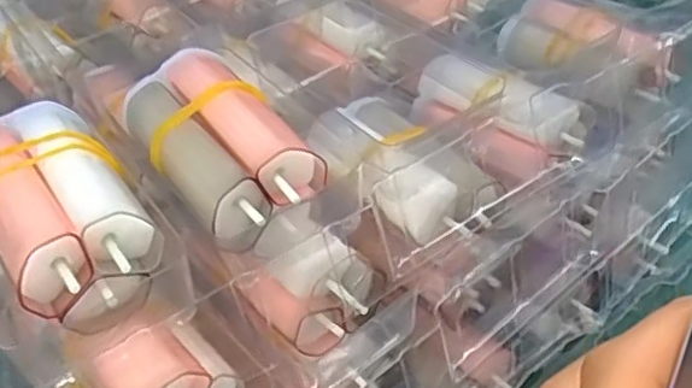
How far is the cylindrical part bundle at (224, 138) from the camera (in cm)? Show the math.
Opposite edges: (166, 59), (289, 206)
Actual size ≈ 5.4 cm
Size in pixels = √((289 - 166)² + (206 - 59)²) = 192 px
Focal length ≈ 700 px
Depth = focal length · actual size / size in pixels = 700 · 5.4 / 192 = 19.7 cm
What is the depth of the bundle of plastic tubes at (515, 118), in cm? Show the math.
Opposite edges: (417, 84), (581, 150)
Actual size ≈ 6.4 cm
Size in pixels = √((581 - 417)² + (150 - 84)²) = 177 px
Depth = focal length · actual size / size in pixels = 700 · 6.4 / 177 = 25.3 cm
